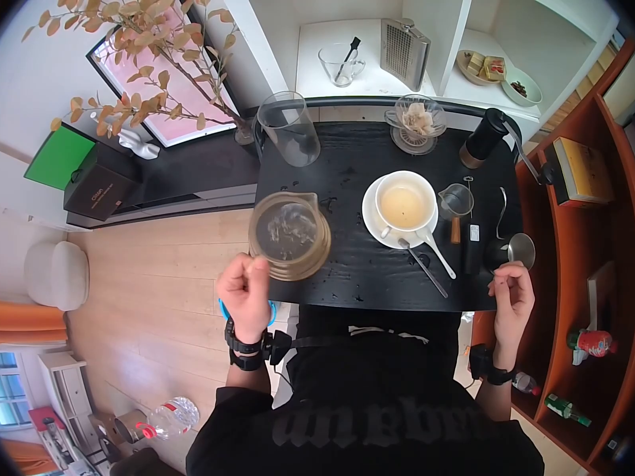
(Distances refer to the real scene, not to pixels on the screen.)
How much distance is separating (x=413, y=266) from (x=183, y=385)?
5.116 feet

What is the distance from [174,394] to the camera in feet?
3.828

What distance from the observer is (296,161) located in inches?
19.82

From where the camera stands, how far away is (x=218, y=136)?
0.959 meters

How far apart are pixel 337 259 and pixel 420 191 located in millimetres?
197

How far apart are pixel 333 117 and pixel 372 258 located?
0.676m

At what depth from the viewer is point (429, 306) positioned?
1.354 ft

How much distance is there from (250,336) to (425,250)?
33.6 centimetres

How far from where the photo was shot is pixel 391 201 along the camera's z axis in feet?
1.391

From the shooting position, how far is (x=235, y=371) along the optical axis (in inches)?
13.42

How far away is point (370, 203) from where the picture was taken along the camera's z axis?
17.28 inches

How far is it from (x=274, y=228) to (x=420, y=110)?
353mm

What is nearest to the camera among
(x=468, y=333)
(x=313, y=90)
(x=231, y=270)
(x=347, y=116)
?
(x=231, y=270)

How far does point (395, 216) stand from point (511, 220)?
268 mm

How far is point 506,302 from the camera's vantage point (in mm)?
249

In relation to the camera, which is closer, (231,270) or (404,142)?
(231,270)

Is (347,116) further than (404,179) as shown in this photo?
Yes

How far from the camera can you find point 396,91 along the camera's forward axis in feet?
1.539

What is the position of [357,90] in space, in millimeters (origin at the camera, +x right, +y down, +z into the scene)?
(93, -343, 488)

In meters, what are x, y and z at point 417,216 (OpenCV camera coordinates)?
(0.179, -0.039, 0.413)

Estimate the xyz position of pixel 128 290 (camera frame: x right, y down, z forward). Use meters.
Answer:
(-1.313, 0.360, 1.291)

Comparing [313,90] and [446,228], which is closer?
[446,228]

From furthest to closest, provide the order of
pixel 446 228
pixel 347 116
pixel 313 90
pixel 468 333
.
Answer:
pixel 468 333 → pixel 347 116 → pixel 313 90 → pixel 446 228
